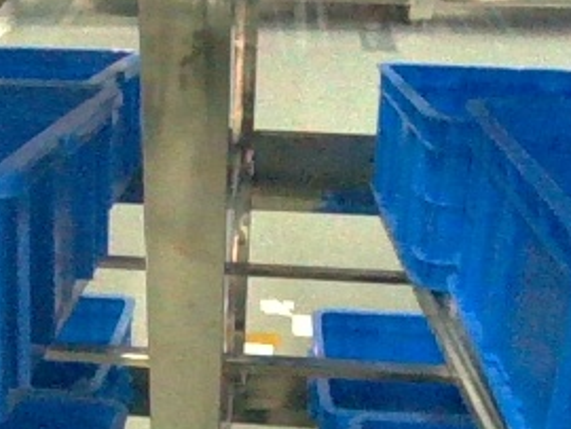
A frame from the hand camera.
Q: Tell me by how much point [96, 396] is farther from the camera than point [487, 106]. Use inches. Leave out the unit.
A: 11
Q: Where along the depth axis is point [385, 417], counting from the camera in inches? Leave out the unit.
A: 40
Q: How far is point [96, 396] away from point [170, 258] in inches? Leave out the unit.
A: 26
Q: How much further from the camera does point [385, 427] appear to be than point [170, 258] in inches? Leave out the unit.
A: 24
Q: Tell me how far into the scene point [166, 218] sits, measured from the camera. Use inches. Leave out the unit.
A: 15
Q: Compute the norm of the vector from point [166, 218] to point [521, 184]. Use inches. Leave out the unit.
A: 11
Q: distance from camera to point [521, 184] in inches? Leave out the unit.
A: 22
